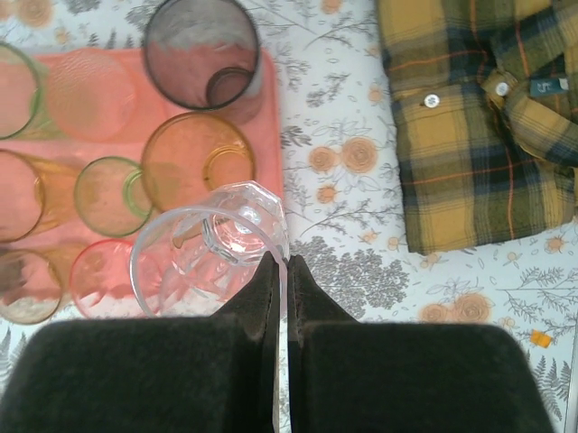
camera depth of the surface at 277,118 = 383 mm
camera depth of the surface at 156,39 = 248 mm
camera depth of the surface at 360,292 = 405 mm
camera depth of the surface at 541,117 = 347 mm
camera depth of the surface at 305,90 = 384 mm
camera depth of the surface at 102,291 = 410 mm
